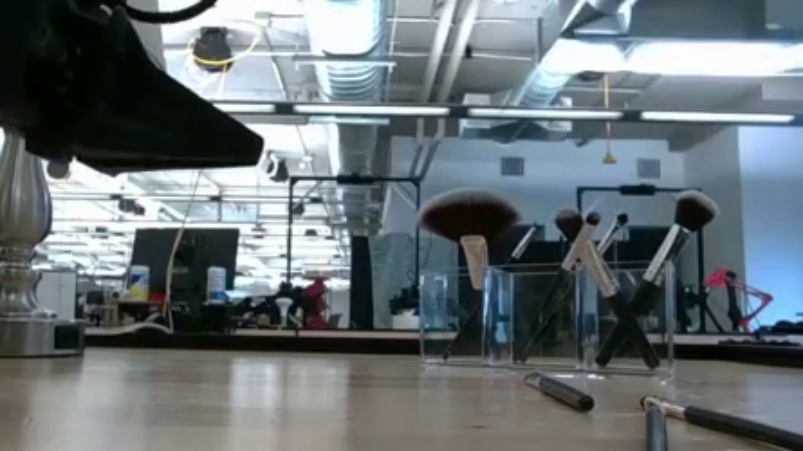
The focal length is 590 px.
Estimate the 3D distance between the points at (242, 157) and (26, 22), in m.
0.105
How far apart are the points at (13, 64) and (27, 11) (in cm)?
1.6
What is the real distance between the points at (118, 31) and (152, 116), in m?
0.036
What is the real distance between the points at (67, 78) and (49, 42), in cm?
1.8
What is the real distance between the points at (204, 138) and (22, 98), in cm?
7.0
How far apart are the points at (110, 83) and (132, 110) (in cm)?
1.4
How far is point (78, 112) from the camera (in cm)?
22.4
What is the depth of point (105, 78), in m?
0.230
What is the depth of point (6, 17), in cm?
17.3
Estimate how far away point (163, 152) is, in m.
0.250
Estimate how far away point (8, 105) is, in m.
0.178
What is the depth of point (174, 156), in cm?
25.3
